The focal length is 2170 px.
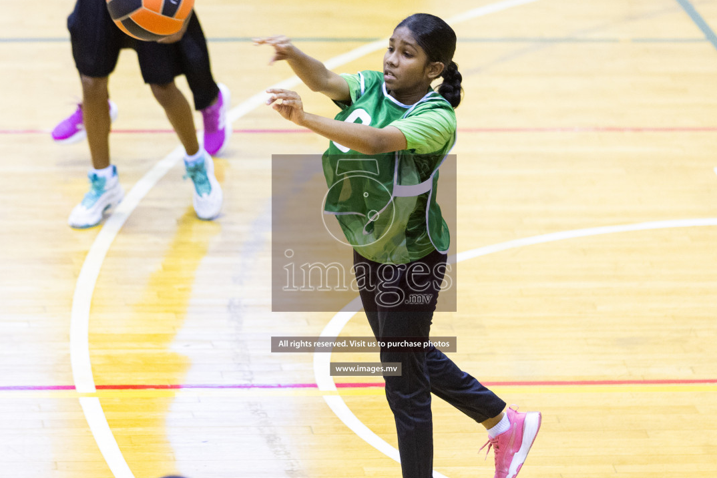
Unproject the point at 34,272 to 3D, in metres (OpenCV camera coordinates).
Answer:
(-1.63, 0.17, 10.90)

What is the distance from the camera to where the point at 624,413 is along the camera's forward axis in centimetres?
929

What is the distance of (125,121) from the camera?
541 inches

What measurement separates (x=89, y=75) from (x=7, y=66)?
387 centimetres

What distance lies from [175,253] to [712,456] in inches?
141

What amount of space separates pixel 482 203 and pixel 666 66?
3556 millimetres

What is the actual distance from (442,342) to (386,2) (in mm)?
7620

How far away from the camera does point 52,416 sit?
904 cm

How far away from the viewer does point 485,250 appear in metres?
11.4

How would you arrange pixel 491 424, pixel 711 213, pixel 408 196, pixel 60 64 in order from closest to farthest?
1. pixel 408 196
2. pixel 491 424
3. pixel 711 213
4. pixel 60 64

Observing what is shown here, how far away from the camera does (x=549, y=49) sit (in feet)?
52.0

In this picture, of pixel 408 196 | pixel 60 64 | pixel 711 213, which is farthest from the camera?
pixel 60 64

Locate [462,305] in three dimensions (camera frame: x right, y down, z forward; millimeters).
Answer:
(513, 326, 10644)

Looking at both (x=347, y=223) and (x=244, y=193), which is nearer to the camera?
(x=347, y=223)

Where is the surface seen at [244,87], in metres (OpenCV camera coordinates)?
(-0.77, -1.03, 14.67)

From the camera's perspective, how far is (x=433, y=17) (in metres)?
6.61

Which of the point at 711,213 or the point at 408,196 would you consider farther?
the point at 711,213

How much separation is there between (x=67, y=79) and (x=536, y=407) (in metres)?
6.14

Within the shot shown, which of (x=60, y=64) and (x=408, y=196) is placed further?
(x=60, y=64)

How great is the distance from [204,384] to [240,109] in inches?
189

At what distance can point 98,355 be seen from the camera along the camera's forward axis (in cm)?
980

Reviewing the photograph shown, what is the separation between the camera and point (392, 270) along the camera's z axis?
6905 mm

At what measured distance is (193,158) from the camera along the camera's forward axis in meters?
11.8
